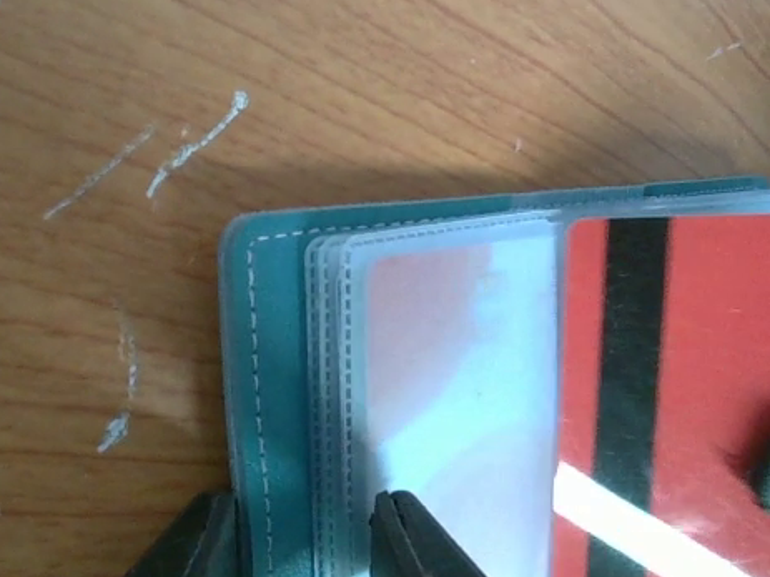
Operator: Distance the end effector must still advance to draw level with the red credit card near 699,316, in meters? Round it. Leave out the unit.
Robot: 0.03
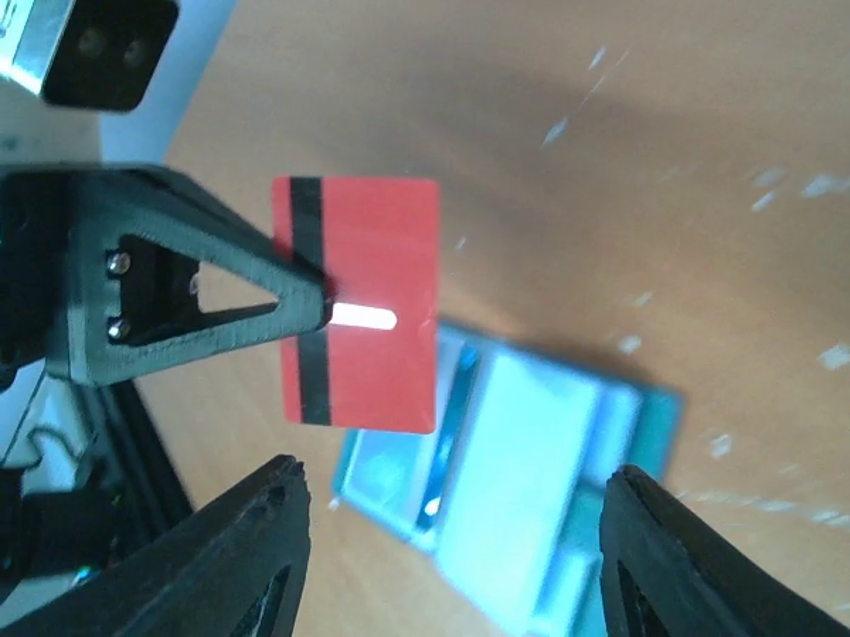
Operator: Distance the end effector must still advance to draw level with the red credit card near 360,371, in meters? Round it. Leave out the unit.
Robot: 0.08
